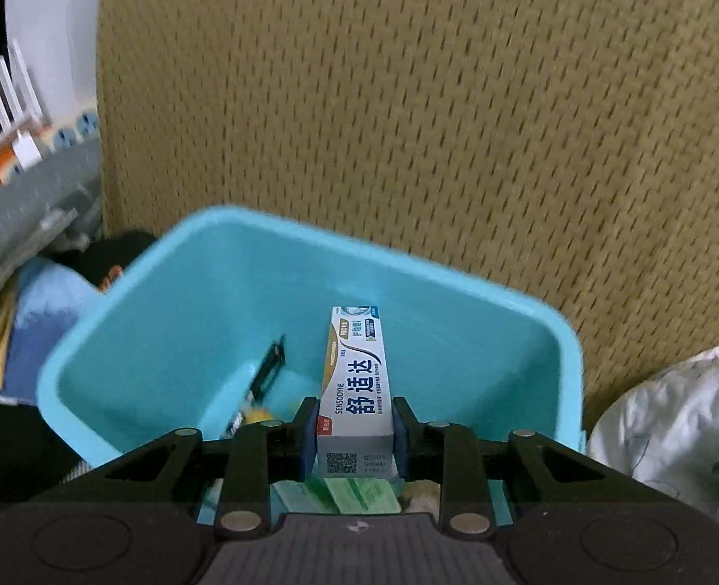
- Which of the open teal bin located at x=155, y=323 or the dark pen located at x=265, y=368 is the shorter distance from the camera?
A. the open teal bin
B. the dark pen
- A.
